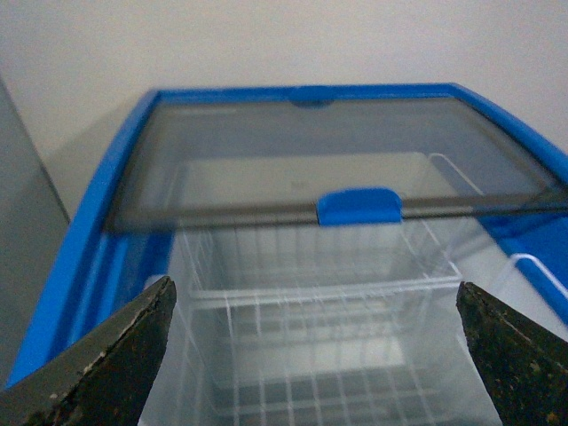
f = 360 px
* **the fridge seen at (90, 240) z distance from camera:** 0.302 metres
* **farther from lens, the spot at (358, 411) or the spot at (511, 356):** the spot at (358, 411)
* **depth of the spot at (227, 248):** 0.687 metres
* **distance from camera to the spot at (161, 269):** 0.380 metres
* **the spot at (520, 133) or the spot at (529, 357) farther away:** the spot at (520, 133)
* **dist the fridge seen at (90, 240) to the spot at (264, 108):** 0.322 metres
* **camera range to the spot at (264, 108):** 0.529 metres
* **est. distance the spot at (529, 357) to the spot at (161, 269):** 0.357 metres
